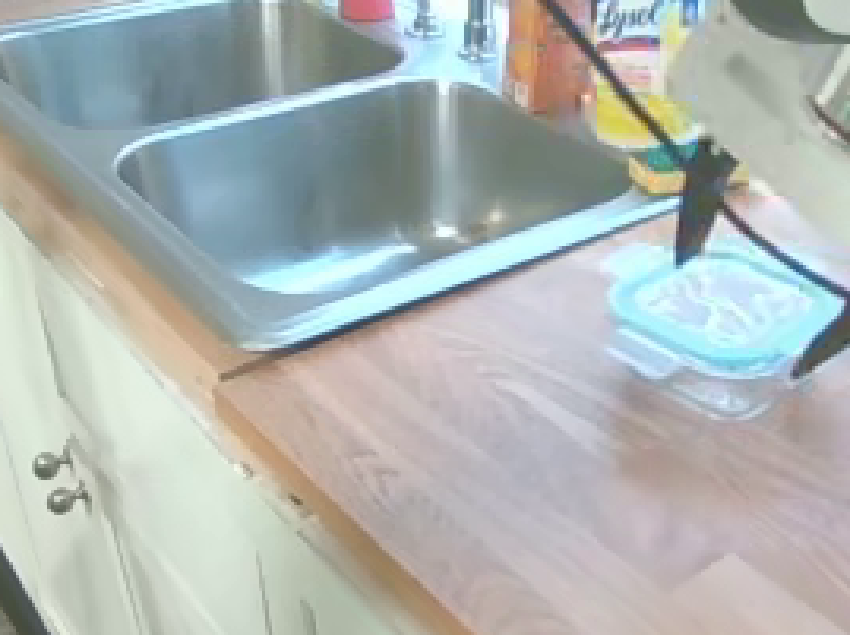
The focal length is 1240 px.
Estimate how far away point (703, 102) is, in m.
0.64
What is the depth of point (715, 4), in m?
0.61
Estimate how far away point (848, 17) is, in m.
0.46
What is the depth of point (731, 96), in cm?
62.2
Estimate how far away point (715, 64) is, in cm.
62.1
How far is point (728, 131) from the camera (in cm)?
63.3
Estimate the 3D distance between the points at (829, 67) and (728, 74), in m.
0.08
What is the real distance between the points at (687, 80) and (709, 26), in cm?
3.5
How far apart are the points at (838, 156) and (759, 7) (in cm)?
15.8
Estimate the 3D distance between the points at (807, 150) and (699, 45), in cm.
7.6
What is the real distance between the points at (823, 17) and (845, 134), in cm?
12.3
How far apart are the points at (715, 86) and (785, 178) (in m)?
0.06
